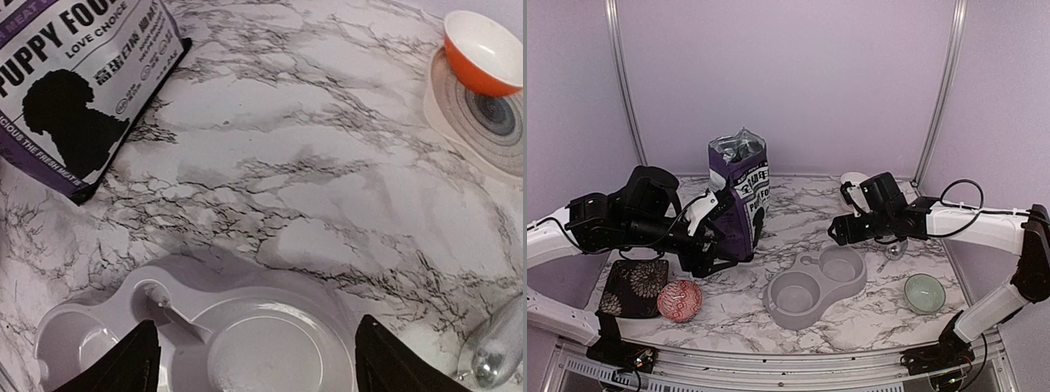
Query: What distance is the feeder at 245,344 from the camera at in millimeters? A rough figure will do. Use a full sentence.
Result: Relative to the camera, the feeder at 245,344 sits at a depth of 202 millimeters.
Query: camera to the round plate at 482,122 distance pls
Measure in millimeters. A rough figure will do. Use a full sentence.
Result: From where the picture was taken, the round plate at 482,122 is about 225 millimeters away.
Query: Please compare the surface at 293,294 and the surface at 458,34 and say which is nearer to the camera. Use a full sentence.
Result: The nearer to the camera, of the surface at 293,294 and the surface at 458,34, is the surface at 293,294.
